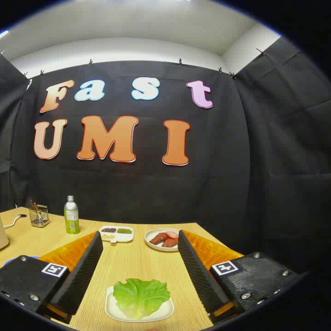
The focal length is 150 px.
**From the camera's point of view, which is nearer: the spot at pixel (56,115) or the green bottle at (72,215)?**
The green bottle at (72,215).

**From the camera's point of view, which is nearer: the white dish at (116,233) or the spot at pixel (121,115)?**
The white dish at (116,233).

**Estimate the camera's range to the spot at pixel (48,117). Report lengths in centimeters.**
Approximately 80.1cm.

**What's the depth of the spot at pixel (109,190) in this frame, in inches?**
Approximately 32.0in.

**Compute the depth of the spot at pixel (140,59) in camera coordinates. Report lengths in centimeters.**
Approximately 91.5cm.

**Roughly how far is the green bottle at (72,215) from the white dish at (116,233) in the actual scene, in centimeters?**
Approximately 21.1cm.

